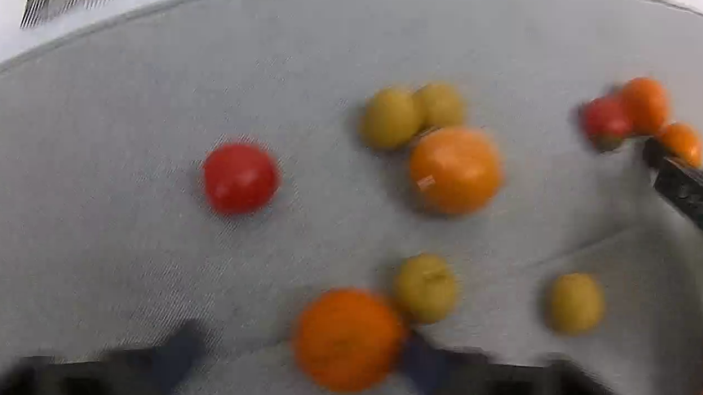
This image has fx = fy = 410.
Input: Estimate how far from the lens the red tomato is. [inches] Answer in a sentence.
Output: The red tomato sits 6.0 inches from the camera.
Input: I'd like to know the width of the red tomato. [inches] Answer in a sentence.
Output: In reality, the red tomato is 1.2 inches wide.
